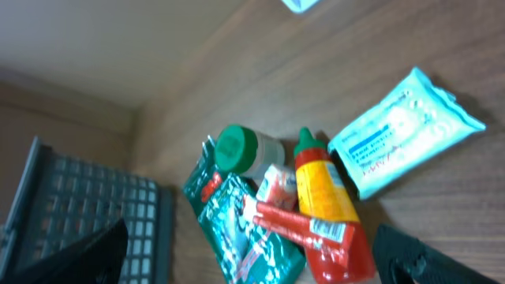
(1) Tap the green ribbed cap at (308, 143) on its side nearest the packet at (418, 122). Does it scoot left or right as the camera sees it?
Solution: left
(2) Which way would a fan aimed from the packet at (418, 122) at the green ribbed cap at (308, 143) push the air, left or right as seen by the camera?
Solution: left
